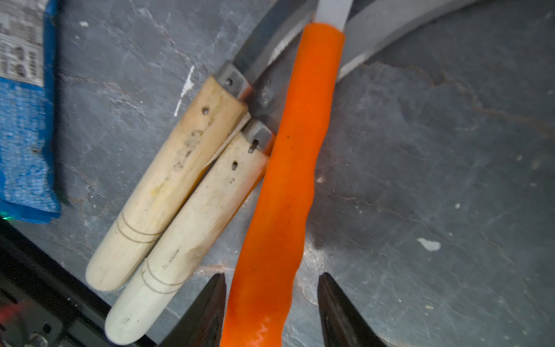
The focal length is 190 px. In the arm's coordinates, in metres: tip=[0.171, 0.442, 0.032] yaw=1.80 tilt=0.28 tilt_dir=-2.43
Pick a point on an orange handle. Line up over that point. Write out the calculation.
Orange handle: at (305, 112)
Spot straight below the gripper: (278, 256)
Error right in the image ≈ 0.012 m
Error up in the image ≈ 0.075 m
Image right, in the arm's axes = (cos(yaw), sin(yaw)) = (cos(1.80), sin(1.80)) = (-0.227, 0.974)
Image up, in the arm's axes = (-sin(yaw), cos(yaw)) = (-0.974, -0.227)
Move = error right × image right + error up × image up = 0.012 × (-0.227, 0.974) + 0.075 × (-0.974, -0.227) = (-0.076, -0.005) m
Goal = tip + move = (0.171, 0.442) + (-0.076, -0.005) = (0.095, 0.437) m
Distance to move = √((-0.076)² + (-0.005)²) = 0.076 m
Lined up before moving (within 0.02 m)? 0.076 ≥ 0.02, so no
